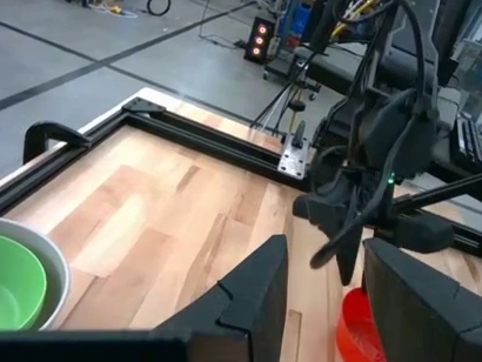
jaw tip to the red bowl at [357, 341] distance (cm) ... 39
